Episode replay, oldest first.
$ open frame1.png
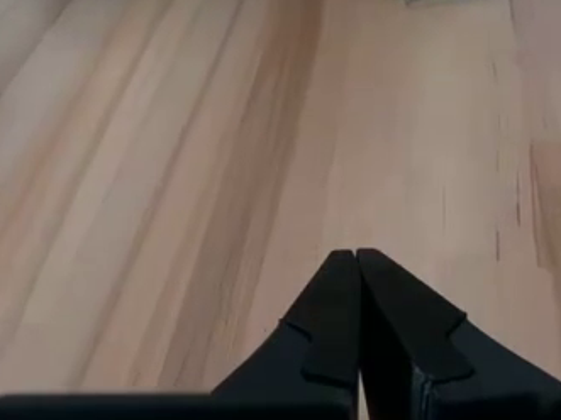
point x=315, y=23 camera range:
30.8cm.
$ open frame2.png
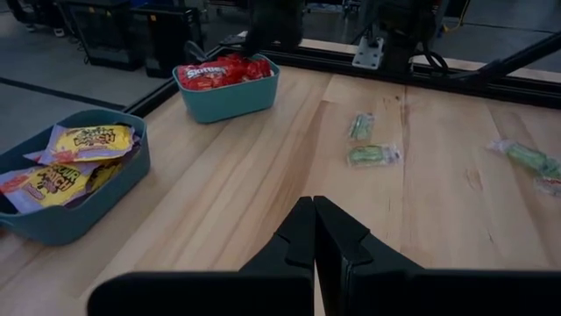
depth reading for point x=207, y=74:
41.8cm.
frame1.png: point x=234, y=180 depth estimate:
23.9cm.
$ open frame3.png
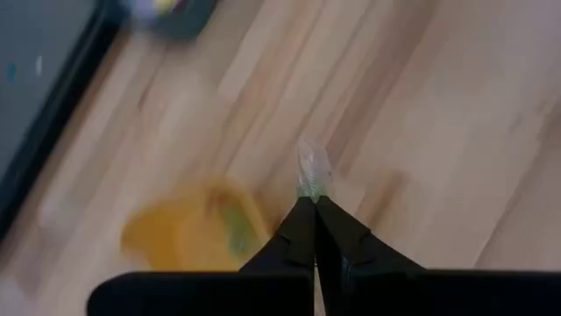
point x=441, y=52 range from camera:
22.6cm.
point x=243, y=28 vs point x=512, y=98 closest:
Point x=512, y=98.
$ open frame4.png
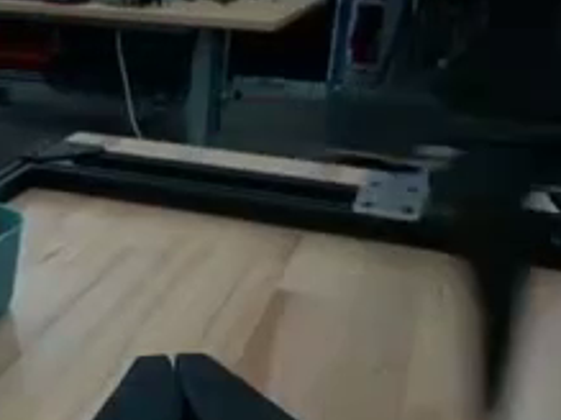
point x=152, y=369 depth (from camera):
10.0cm.
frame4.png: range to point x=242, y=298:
56.4cm.
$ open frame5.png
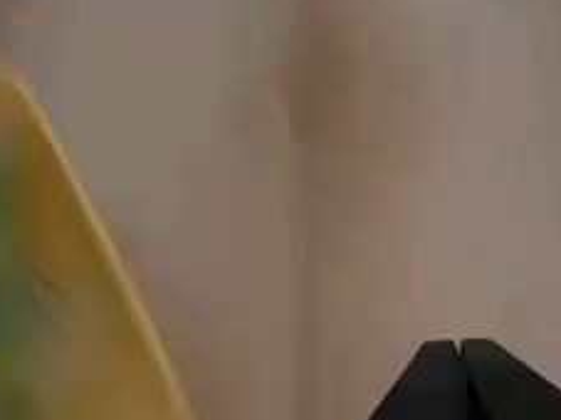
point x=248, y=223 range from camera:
28.2cm.
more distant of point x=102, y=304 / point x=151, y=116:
Point x=151, y=116.
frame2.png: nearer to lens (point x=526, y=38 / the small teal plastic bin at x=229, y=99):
The small teal plastic bin at x=229, y=99.
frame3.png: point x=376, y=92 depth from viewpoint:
23.3cm.
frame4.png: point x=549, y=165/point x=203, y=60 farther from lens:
Point x=203, y=60.
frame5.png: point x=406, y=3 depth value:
32.1cm.
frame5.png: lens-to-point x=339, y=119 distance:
29.8cm.
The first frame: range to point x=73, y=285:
20.7cm.
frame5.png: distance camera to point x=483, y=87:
29.8cm.
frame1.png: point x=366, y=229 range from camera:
22.6cm.
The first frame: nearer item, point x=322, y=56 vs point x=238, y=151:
Point x=238, y=151.
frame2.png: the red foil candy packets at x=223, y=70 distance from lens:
42.5cm.
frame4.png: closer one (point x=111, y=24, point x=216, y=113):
Point x=111, y=24.
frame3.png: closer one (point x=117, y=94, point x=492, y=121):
Point x=492, y=121.
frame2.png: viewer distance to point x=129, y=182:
31.6cm.
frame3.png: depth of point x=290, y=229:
7.7cm.
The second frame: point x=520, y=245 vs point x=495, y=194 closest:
Point x=520, y=245.
